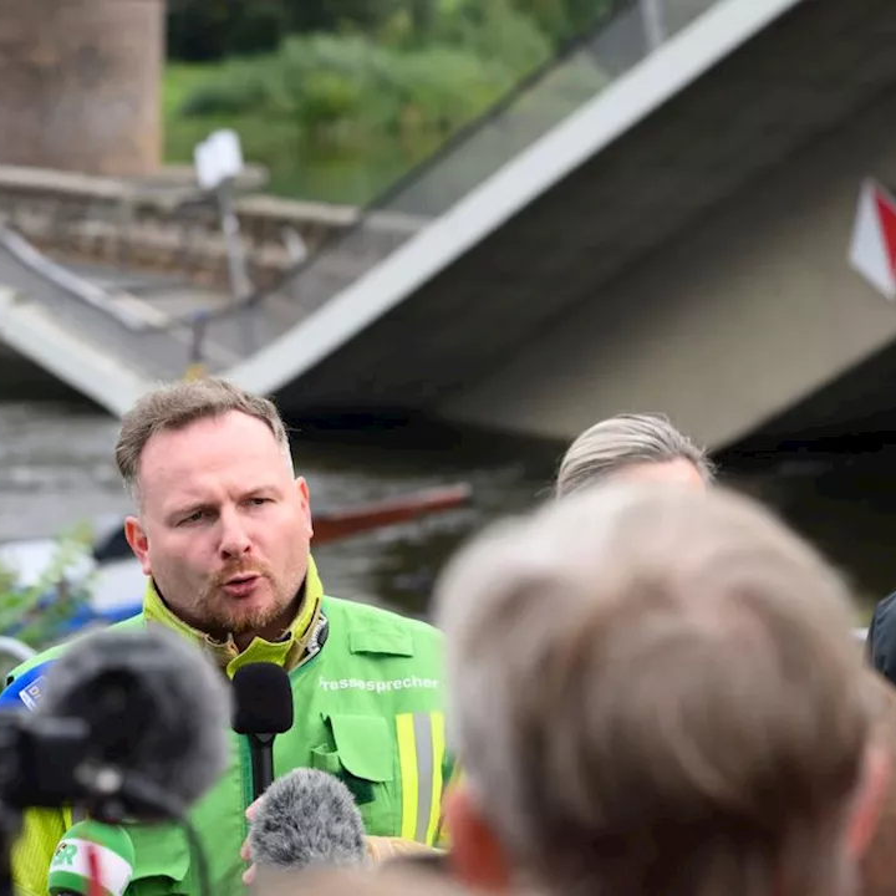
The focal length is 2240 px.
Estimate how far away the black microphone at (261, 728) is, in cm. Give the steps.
Edge pixels: (254, 662), (259, 797)
Physical size parallel to the image plane ≈ 18.0 cm
Apparent size = √((259 - 254)² + (797 - 662)²) = 135 px
Distance from the camera = focal length × physical size / apparent size = 2240 × 18.0 / 135 = 298.7 cm
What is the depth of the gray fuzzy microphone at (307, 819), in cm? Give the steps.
Edge pixels: (248, 838), (366, 838)
Physical size parallel to the image plane ≈ 14.1 cm
Apparent size = 366 - 248 = 118 px
Distance from the camera = focal length × physical size / apparent size = 2240 × 14.1 / 118 = 267.7 cm
